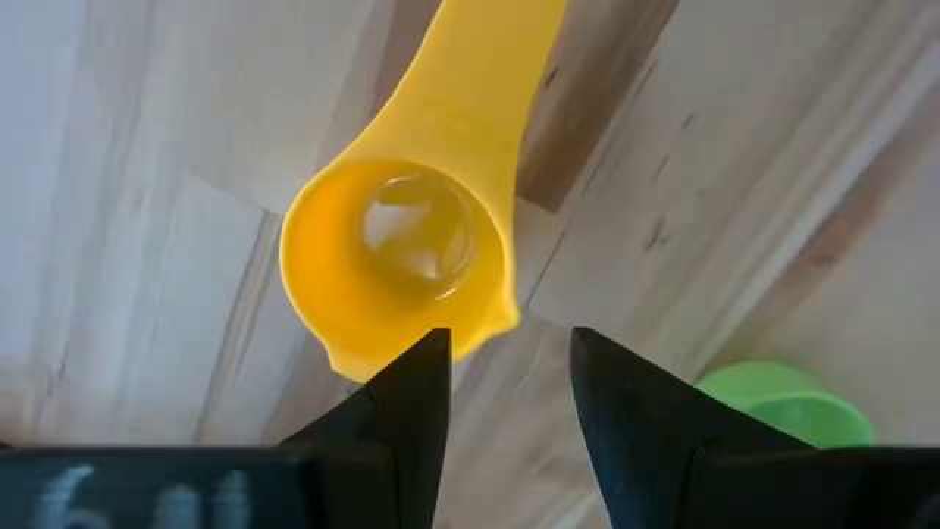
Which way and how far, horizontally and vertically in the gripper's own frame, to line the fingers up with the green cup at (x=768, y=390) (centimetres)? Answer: Move 9.4 centimetres to the right and 4.1 centimetres down.
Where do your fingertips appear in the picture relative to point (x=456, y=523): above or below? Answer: The fingertips appear above point (x=456, y=523) in the picture.
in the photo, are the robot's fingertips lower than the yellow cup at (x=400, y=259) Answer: Yes.
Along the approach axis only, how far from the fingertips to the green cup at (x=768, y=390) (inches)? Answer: Roughly 1.8 inches ahead of the tips.
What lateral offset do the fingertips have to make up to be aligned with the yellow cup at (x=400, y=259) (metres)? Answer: It's 0.038 metres to the left.
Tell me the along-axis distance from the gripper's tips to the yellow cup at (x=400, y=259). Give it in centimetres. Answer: 7.6 centimetres or so.
